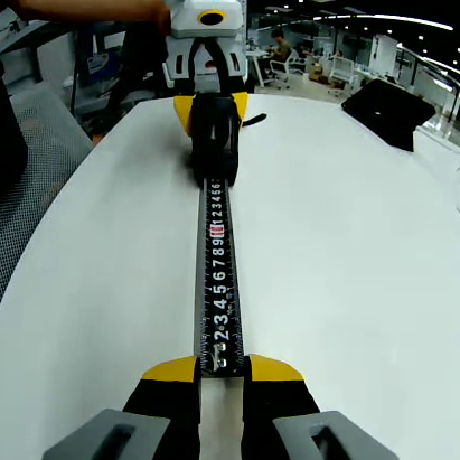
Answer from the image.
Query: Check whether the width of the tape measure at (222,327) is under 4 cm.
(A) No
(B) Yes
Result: (B)
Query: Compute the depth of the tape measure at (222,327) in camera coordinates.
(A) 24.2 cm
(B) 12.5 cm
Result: (B)
